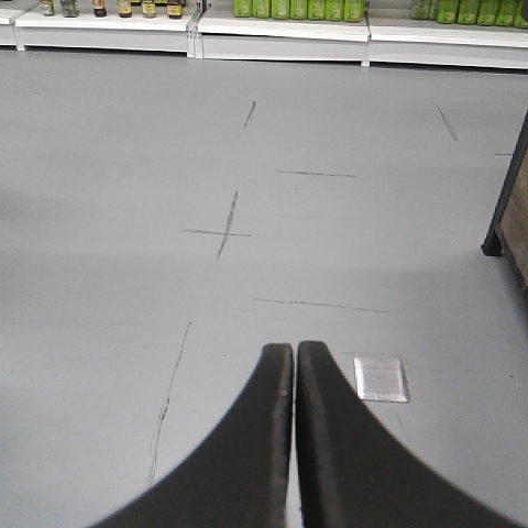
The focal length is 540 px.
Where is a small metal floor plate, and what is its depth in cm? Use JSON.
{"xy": [383, 380], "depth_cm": 122.6}
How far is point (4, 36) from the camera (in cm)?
295.1
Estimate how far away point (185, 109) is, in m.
2.45
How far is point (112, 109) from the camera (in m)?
2.42
